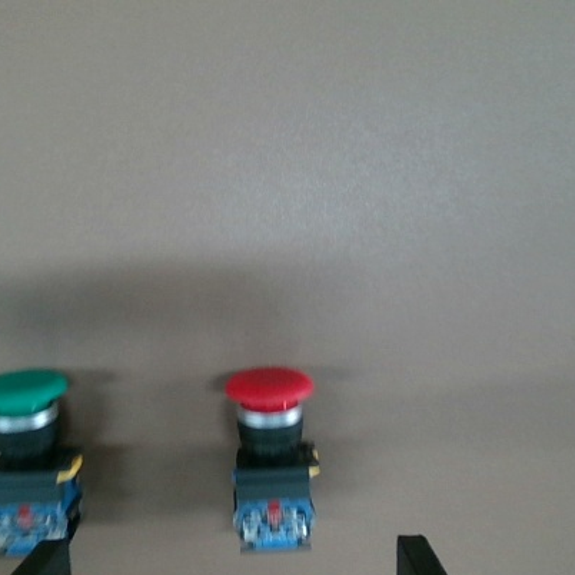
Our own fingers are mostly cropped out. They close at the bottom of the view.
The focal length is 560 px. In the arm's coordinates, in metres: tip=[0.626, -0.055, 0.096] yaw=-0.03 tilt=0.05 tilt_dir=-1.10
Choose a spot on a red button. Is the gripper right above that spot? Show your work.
Red button: at (262, 389)
Going straight down, the gripper lands at: (240, 447)
Gap right in the picture ≈ 0.010 m
Gap up in the picture ≈ 0.027 m
Picture right, in the arm's axes = (cos(yaw), sin(yaw)) = (cos(-0.03), sin(-0.03)) = (1.000, -0.030)
Picture up, in the arm's axes = (-sin(yaw), cos(yaw)) = (0.030, 1.000)
Move = gap right × picture right + gap up × picture up = 0.010 × (1.000, -0.030) + 0.027 × (0.030, 1.000) = (0.011, 0.027) m
Target = tip + move = (0.626, -0.055) + (0.011, 0.027) = (0.637, -0.028) m
Distance to move = √(0.011² + 0.027²) = 0.029 m
Lined up (within 0.02 m)? 0.029 ≥ 0.02, so no
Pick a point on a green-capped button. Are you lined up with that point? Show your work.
Green-capped button: at (25, 392)
Going straight down, the gripper lands at: (240, 447)
Gap right in the picture ≈ -0.091 m
Gap up in the picture ≈ 0.029 m
Picture right, in the arm's axes = (cos(yaw), sin(yaw)) = (cos(-0.03), sin(-0.03)) = (1.000, -0.030)
Picture up, in the arm's axes = (-sin(yaw), cos(yaw)) = (0.030, 1.000)
Move = gap right × picture right + gap up × picture up = -0.091 × (1.000, -0.030) + 0.029 × (0.030, 1.000) = (-0.090, 0.032) m
Target = tip + move = (0.626, -0.055) + (-0.090, 0.032) = (0.536, -0.023) m
Distance to move = √((-0.090)² + 0.032²) = 0.096 m
Lined up (within 0.02 m)? 0.096 ≥ 0.02, so no
